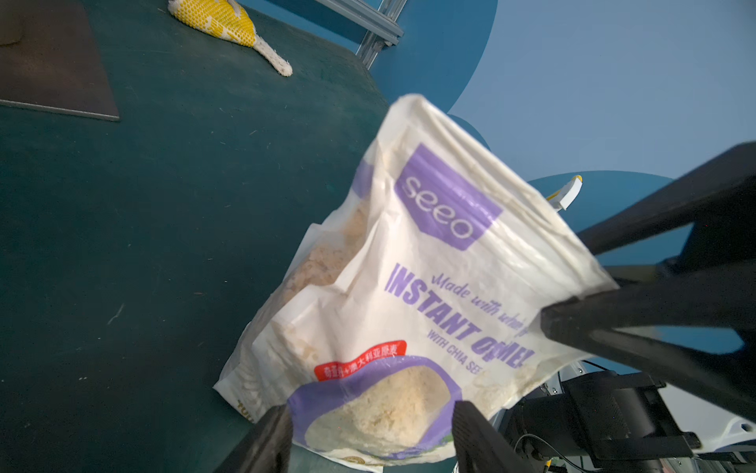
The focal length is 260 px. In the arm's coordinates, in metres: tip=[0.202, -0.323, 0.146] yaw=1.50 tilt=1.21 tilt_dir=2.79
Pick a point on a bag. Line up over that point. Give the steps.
Bag: at (395, 327)
Going straight down, the gripper lands at: (351, 411)
Error right in the picture: about 0.000 m
Error up in the picture: about 0.022 m
Picture right, in the arm's axes = (cos(yaw), sin(yaw)) = (cos(1.50), sin(1.50)) = (0.071, 0.997)
Picture up, in the arm's axes = (-sin(yaw), cos(yaw)) = (-0.997, 0.071)
Move = error right * picture right + error up * picture up = 0.000 * (0.071, 0.997) + 0.022 * (-0.997, 0.071) = (-0.022, 0.002) m
Target = tip + move = (0.202, -0.323) + (-0.022, 0.002) = (0.180, -0.321) m
Length of the move = sqrt((-0.022)^2 + 0.002^2) = 0.022 m
Already lined up (within 0.02 m)? 0.022 >= 0.02, so no
